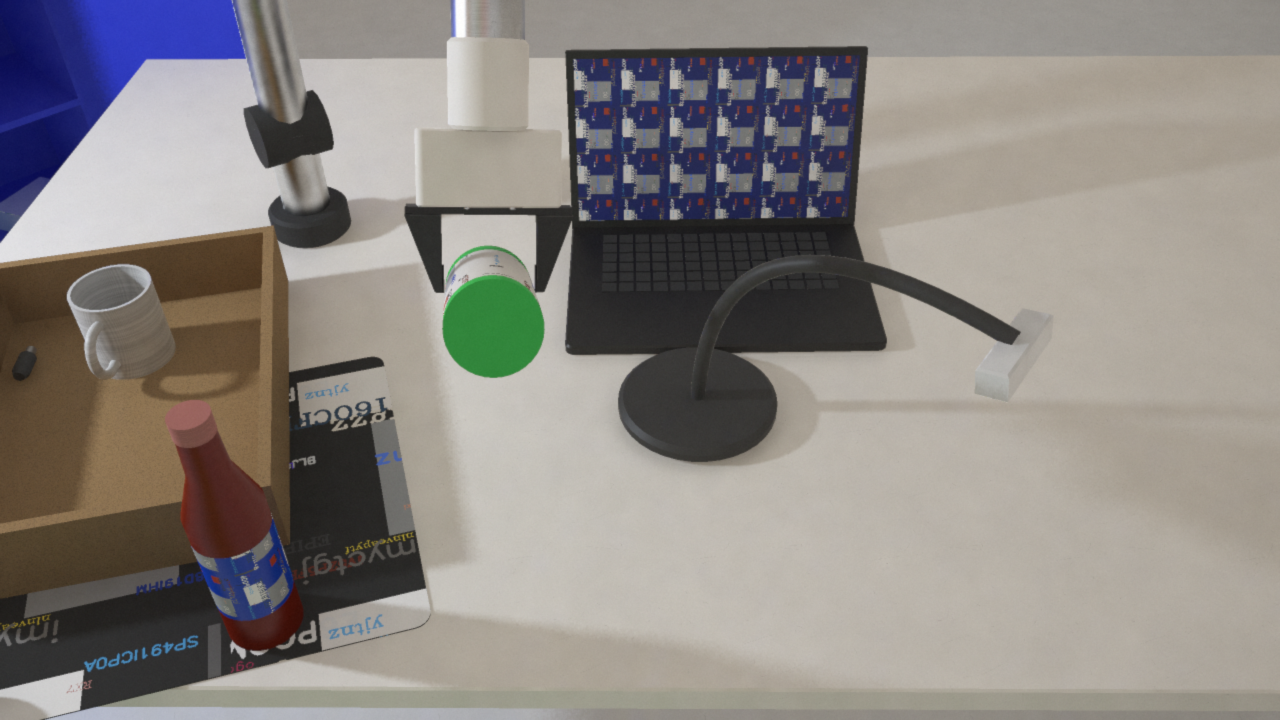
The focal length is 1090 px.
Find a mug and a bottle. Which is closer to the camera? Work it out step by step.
Mug: pixel (124, 328), depth: about 108.1 cm
Bottle: pixel (233, 535), depth: about 78.7 cm
Compare the depths: 78.7 < 108.1
Closer: bottle
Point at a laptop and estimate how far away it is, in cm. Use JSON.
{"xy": [715, 198], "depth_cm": 129.4}
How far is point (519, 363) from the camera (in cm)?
75.6
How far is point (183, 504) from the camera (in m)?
0.785
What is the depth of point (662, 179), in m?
1.284
